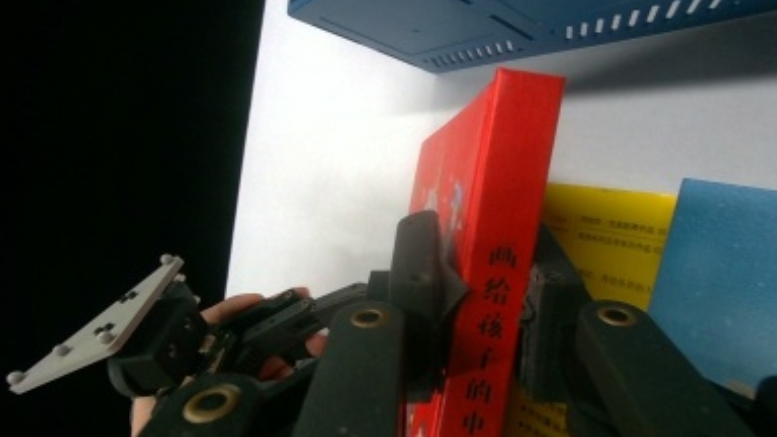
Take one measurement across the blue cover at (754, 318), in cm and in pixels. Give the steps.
Physical size ≈ 4.4 cm
Endpoints: (753, 389), (756, 189)
Size in pixels = √((756 − 753)² + (389 − 189)²) = 200 px
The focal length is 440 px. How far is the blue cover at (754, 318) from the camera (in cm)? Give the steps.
Depth = focal length × physical size / size in pixels = 440 × 4.4 / 200 = 9.7 cm
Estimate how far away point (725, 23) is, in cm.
14.0
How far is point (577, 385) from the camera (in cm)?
7.3
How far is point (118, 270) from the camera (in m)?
1.10
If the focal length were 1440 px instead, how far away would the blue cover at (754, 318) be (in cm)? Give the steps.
Depth = focal length × physical size / size in pixels = 1440 × 4.4 / 200 = 31.7 cm
